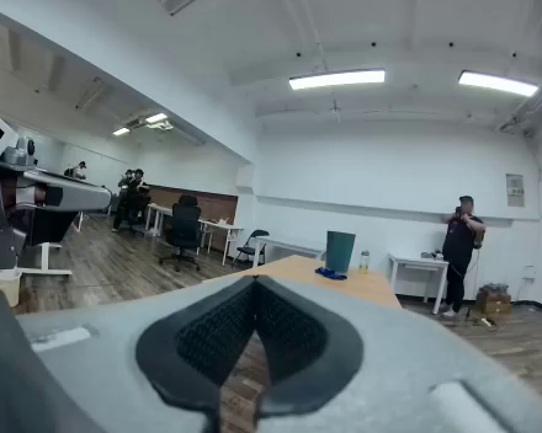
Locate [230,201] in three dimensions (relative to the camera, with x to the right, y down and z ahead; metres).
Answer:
(-0.901, -0.335, 4.106)

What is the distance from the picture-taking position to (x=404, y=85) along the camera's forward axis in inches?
81.92

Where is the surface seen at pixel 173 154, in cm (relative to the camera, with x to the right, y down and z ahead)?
(-300.3, -183.2, 499.5)

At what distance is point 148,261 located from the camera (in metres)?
2.575

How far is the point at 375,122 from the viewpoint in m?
2.900

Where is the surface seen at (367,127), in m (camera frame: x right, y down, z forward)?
(1.818, -1.587, 2.964)

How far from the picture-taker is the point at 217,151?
4.342 m

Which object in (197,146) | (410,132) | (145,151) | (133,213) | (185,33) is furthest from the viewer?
(145,151)

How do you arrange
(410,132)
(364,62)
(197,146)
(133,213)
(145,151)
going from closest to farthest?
(364,62) → (410,132) → (133,213) → (197,146) → (145,151)

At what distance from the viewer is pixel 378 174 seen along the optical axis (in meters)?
2.902

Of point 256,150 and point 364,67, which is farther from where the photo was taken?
point 256,150

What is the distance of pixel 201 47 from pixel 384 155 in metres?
3.423

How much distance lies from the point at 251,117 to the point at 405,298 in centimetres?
431.6

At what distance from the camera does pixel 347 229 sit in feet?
10.424

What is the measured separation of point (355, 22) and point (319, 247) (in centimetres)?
299.5

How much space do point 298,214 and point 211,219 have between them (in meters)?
1.936

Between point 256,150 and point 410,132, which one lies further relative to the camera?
point 256,150

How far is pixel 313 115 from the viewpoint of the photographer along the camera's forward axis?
9.802 ft

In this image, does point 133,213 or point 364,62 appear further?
point 133,213

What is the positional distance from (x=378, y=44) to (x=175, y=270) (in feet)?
13.956

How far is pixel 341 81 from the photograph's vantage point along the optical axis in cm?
180.2

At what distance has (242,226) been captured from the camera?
3.752m

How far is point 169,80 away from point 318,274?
2523 millimetres
